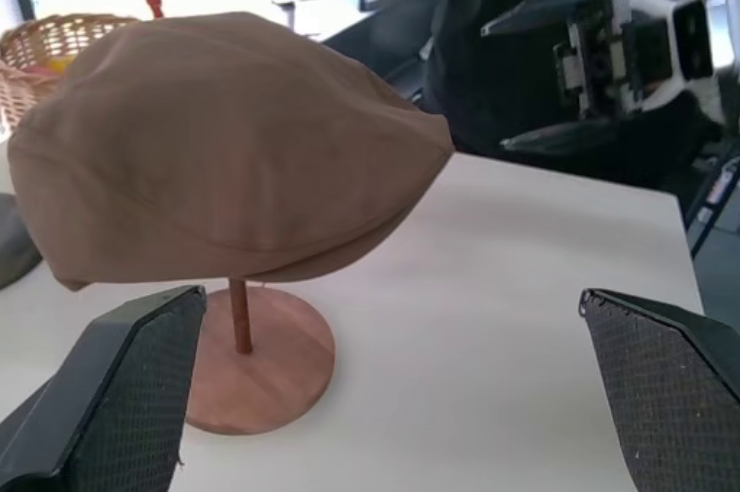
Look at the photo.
The actual length of the brown cap is close to 8.6 in.
Depth-wise, of the hat stand located at (265, 350) and the brown cap, the nearer is the brown cap.
